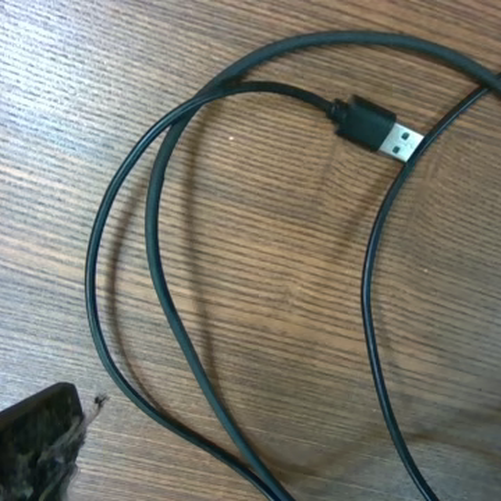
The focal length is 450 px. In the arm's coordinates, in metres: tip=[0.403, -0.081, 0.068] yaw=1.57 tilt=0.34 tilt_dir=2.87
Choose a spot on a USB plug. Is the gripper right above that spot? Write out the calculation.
USB plug: at (366, 123)
Going straight down, the gripper lands at: (282, 313)
Gap right in the picture ~ 0.028 m
Gap up in the picture ~ 0.069 m
Picture right, in the arm's axes = (cos(yaw), sin(yaw)) = (cos(1.57), sin(1.57)) = (0.001, 1.000)
Picture up, in the arm's axes = (-sin(yaw), cos(yaw)) = (-1.000, 0.001)
Move = gap right * picture right + gap up * picture up = 0.028 * (0.001, 1.000) + 0.069 * (-1.000, 0.001) = (-0.069, 0.028) m
Goal = tip + move = (0.403, -0.081) + (-0.069, 0.028) = (0.334, -0.053) m
Length of the move = sqrt((-0.069)**2 + 0.028**2) = 0.074 m
Lined up (within 0.02 m)? 0.074 >= 0.02, so no
